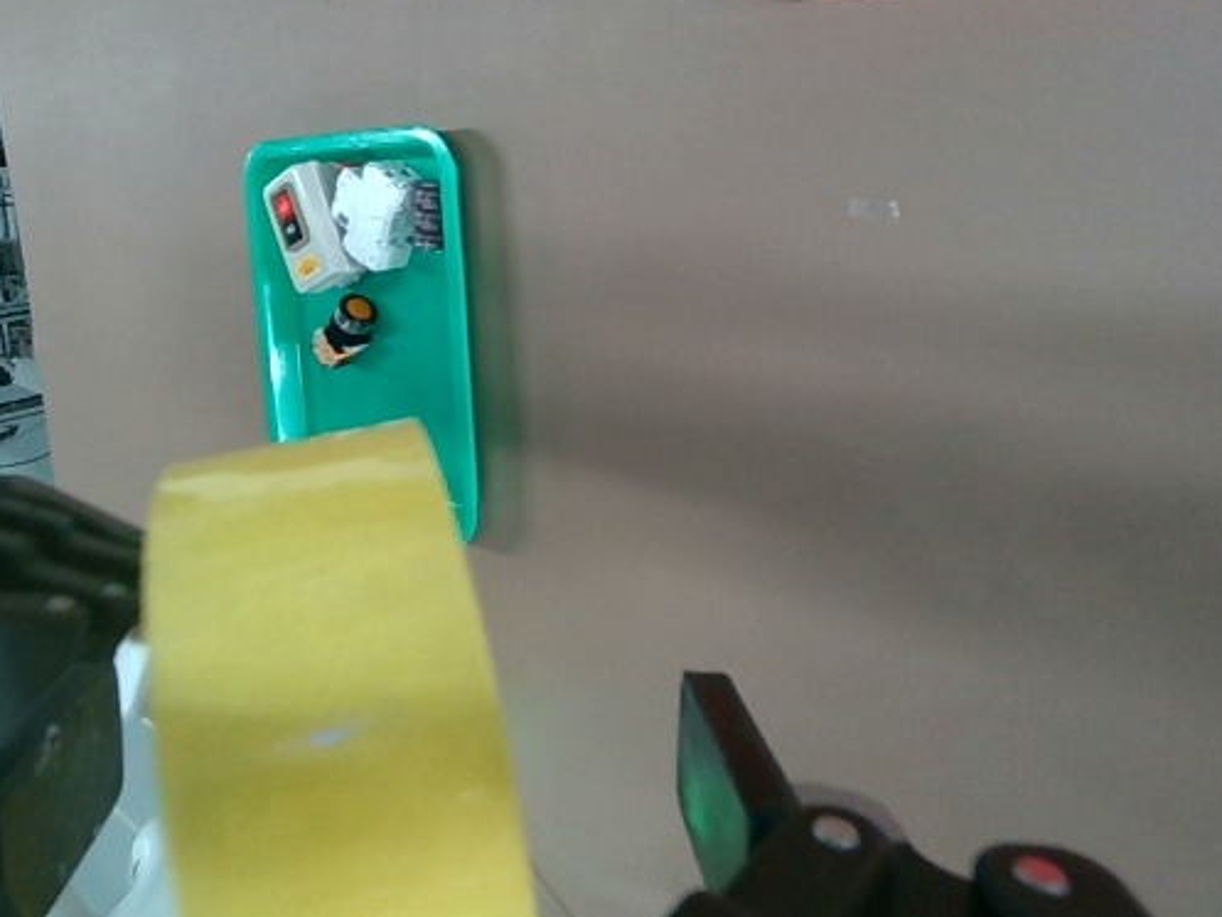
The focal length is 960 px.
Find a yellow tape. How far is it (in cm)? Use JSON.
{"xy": [338, 792], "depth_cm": 12.8}
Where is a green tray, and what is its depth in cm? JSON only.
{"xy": [414, 369], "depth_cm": 79.1}
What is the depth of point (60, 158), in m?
1.184
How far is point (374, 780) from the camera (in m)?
0.128
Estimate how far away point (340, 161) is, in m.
0.796
